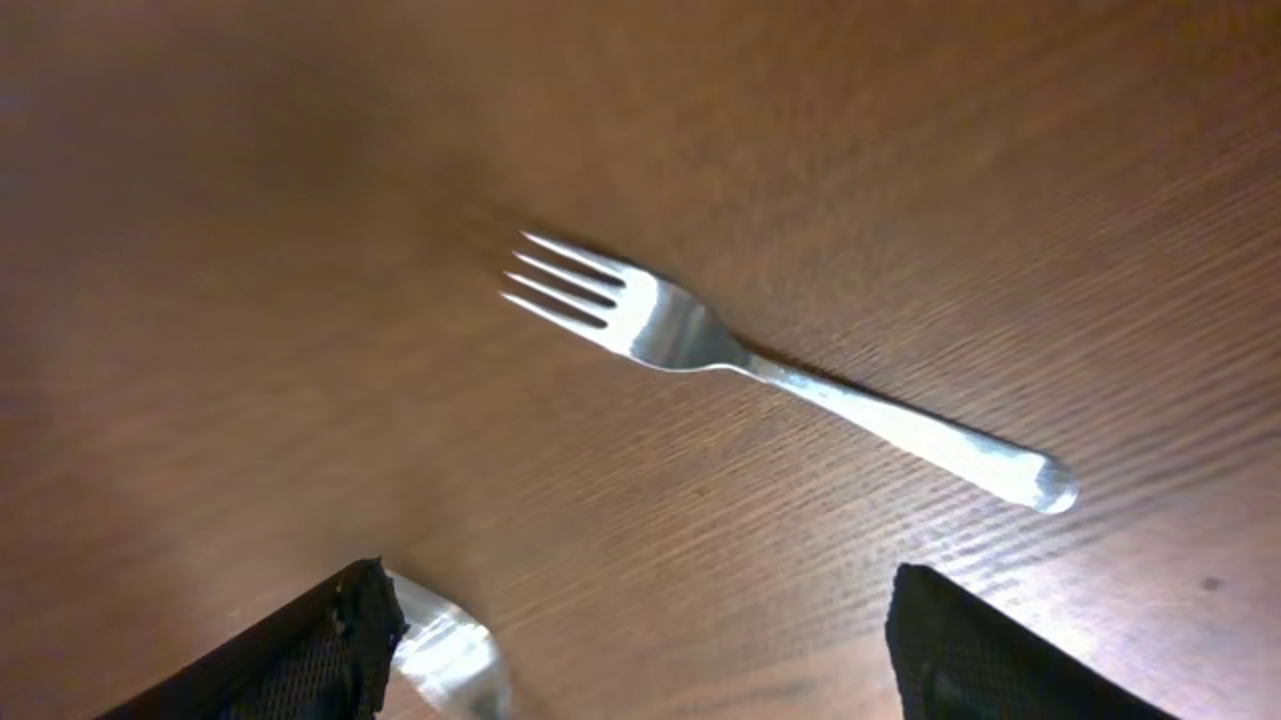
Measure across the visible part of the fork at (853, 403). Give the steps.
Actual size ~ 17.6 cm
Edges: (581, 291), (1075, 495)
Size in the image = sqrt((1075 - 581)**2 + (495 - 291)**2) = 534 px
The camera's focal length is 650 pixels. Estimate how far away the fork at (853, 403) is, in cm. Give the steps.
Distance = focal length * actual size / size in the image = 650 * 17.6 / 534 = 21.4 cm
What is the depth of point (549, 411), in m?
0.20
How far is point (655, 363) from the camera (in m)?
0.20
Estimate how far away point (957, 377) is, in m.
0.21
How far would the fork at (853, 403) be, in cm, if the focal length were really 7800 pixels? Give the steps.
Distance = focal length * actual size / size in the image = 7800 * 17.6 / 534 = 257.1 cm
